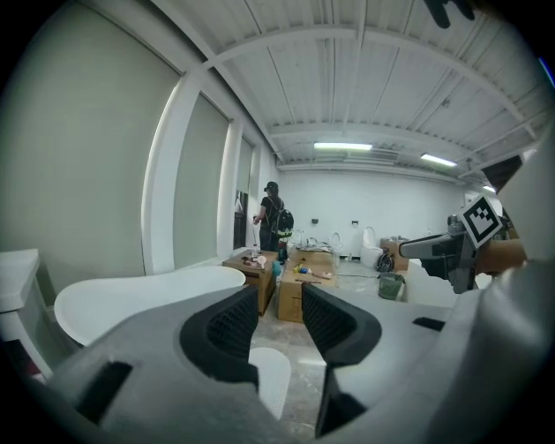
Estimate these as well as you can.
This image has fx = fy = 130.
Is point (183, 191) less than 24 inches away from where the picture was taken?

no

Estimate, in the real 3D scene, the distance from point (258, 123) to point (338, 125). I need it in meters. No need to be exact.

around 1.49 meters

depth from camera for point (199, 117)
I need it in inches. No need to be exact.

around 49 inches

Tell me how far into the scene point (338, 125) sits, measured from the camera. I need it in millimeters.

around 2053 millimeters

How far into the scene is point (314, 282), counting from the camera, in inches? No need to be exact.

around 46 inches

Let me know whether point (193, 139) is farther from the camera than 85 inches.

no

